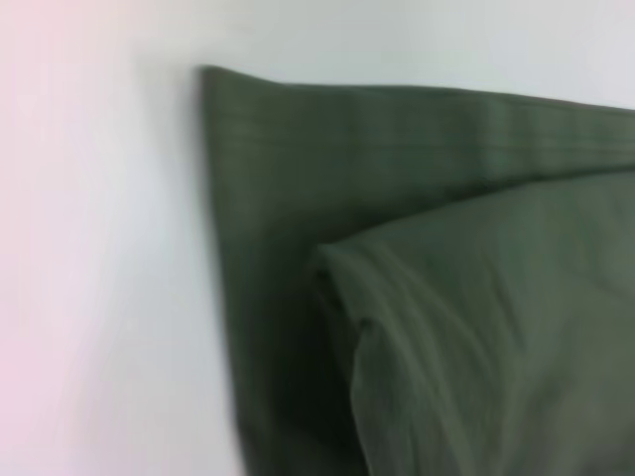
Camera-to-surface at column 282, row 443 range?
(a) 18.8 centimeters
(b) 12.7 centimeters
a
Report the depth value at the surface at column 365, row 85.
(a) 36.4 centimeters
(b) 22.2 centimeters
b
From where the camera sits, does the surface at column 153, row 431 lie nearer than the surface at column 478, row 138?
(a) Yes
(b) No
a
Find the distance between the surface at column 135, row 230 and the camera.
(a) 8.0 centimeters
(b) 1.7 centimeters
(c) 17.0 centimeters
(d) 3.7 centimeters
c
